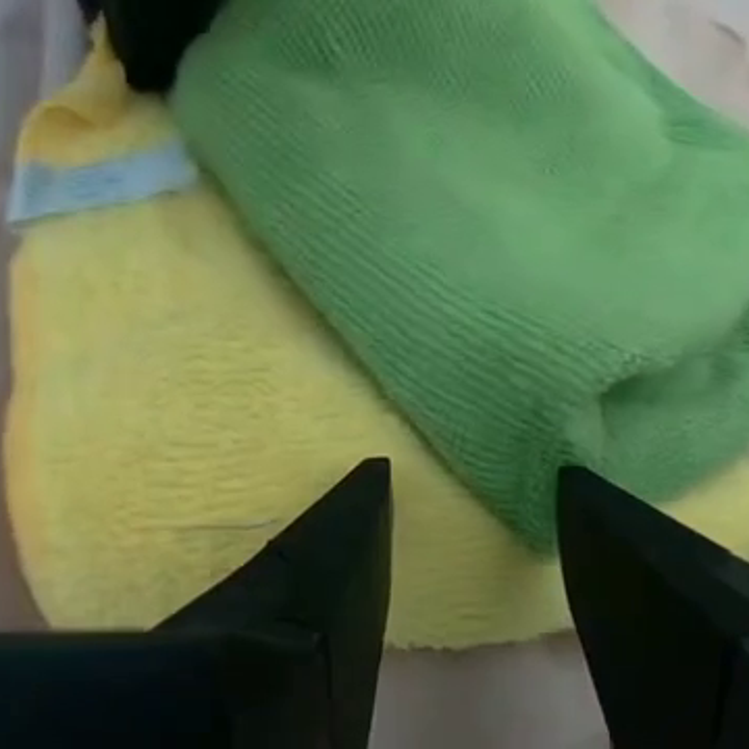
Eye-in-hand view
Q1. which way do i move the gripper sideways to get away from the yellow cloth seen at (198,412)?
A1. Right.

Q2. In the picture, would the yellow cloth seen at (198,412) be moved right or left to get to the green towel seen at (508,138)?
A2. Right.

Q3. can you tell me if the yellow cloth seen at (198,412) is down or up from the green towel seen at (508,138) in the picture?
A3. Down.

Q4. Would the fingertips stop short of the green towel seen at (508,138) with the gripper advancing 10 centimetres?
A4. No.

